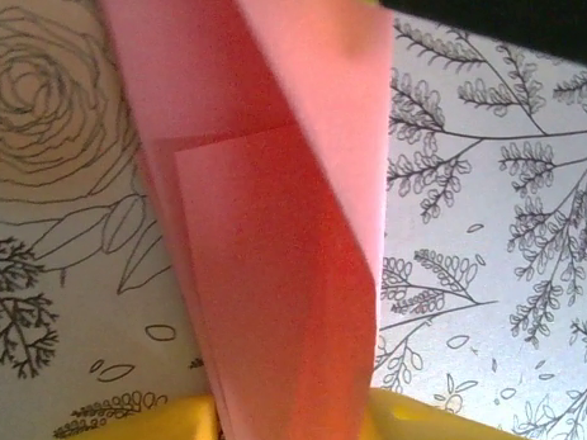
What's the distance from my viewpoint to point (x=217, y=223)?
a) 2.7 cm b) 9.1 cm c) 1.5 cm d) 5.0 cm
b)
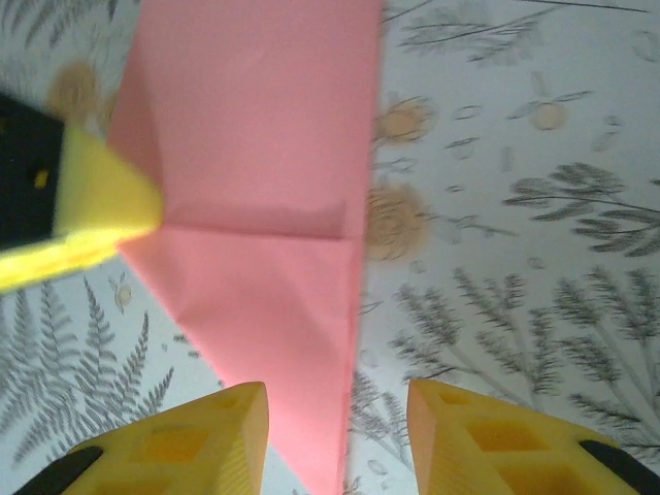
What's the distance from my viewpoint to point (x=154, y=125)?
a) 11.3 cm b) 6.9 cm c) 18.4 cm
c)
